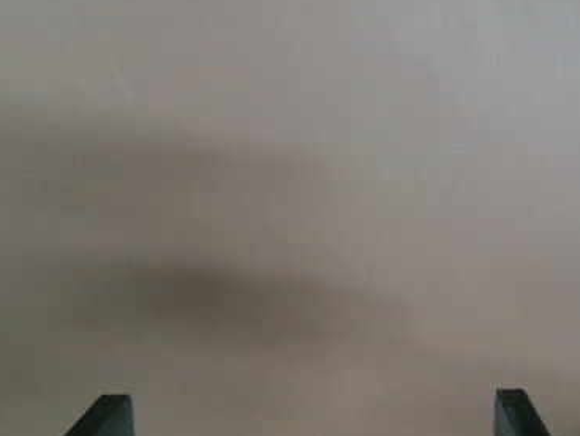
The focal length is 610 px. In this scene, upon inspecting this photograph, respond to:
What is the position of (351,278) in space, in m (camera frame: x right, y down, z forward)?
(0.030, 0.029, 0.298)

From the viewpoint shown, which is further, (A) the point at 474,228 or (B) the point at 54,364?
(B) the point at 54,364

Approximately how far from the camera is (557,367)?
308mm

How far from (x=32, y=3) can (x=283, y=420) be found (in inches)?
8.93

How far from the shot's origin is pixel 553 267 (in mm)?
294

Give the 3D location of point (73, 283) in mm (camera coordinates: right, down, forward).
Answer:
(-100, 30, 300)

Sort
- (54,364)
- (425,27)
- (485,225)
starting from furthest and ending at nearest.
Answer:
(54,364), (485,225), (425,27)

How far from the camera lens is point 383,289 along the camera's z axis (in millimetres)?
299

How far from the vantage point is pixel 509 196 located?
286mm

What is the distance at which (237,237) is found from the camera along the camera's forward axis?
0.962 ft

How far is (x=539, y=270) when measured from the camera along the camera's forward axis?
0.295 m

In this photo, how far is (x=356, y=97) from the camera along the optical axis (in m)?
0.275

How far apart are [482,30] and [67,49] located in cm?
18.4

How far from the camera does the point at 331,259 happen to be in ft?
0.969

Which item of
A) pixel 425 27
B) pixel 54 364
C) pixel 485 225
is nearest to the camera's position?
pixel 425 27

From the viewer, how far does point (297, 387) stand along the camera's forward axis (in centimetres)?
31.3

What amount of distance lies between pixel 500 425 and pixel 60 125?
0.224 meters

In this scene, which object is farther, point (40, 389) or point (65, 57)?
point (40, 389)

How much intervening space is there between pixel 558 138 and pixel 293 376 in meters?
0.174

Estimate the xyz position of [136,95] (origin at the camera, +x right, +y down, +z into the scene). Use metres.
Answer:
(-0.067, -0.055, 0.277)

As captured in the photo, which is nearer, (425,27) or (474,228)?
(425,27)

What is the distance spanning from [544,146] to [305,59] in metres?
0.120

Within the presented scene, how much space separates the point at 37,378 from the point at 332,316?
0.145 metres
